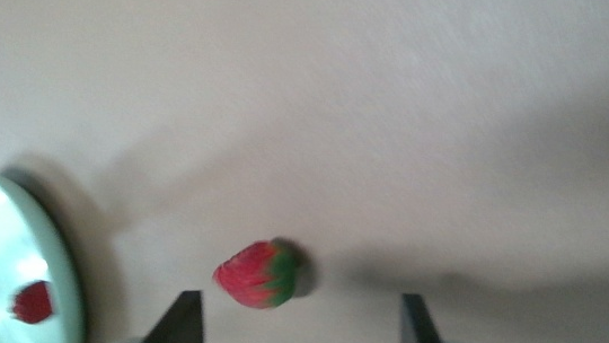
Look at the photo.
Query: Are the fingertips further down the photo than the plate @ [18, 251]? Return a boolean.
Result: True
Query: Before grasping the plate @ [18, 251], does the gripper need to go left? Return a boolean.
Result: True
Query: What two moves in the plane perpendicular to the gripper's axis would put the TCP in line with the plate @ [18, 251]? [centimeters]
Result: left: 25.0, down: 4.6
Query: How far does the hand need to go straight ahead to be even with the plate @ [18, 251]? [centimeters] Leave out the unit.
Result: 19.6
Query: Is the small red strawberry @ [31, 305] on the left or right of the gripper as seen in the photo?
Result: left
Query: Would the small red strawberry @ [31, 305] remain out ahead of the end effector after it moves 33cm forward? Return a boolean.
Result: False
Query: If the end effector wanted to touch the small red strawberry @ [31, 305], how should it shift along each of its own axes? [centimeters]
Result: left: 21.3, down: 7.2, forward: 15.2
